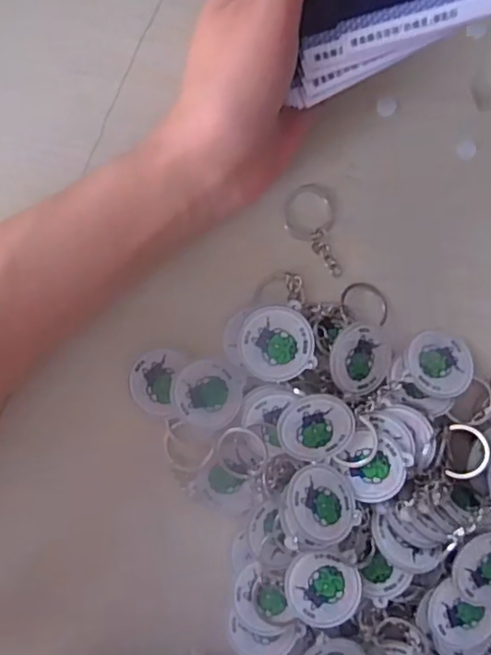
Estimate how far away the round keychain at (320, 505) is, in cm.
26.4
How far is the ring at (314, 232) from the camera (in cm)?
27.9
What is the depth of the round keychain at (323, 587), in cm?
26.9
